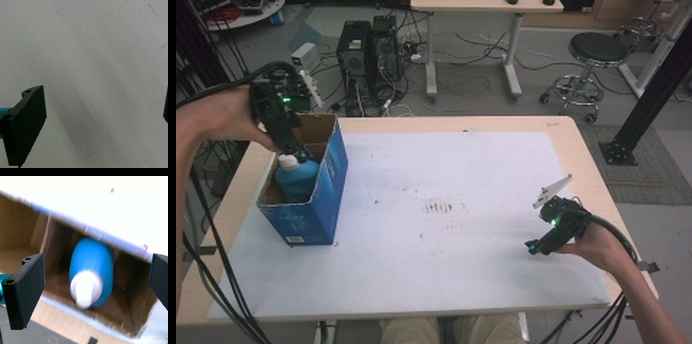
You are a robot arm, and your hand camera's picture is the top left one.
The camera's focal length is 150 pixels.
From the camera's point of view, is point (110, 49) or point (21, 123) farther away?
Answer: point (110, 49)
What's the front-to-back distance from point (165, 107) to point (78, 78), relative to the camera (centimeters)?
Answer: 5
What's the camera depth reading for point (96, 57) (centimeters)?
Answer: 15
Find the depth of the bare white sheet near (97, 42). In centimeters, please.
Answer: 15
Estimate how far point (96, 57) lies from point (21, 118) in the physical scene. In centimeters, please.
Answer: 10
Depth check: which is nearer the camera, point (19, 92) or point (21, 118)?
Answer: point (21, 118)
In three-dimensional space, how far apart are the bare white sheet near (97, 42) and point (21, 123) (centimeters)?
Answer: 11
